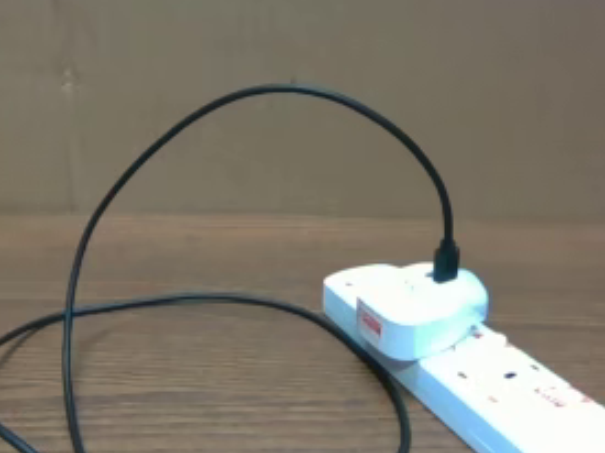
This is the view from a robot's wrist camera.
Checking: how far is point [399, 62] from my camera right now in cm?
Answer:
59.6 cm
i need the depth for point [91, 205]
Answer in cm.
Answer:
63.3 cm
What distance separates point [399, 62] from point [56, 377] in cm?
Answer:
36.6 cm
